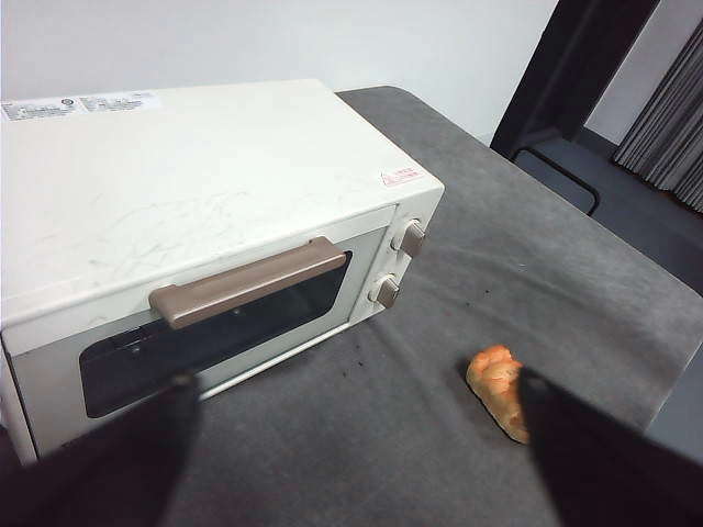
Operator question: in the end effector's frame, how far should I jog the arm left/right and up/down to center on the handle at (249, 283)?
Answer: Left: 71 millimetres / down: 53 millimetres.
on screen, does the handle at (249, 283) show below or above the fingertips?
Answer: Above.
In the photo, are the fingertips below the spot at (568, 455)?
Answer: Nope.
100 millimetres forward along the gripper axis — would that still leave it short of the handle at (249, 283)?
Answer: Yep.
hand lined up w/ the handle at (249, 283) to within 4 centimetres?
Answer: Nope.
